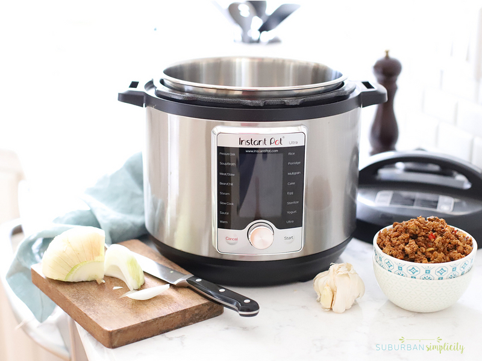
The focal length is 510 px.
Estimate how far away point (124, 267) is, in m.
0.71
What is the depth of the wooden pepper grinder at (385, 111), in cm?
117.6
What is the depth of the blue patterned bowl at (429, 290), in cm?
66.4
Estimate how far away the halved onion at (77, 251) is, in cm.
71.5
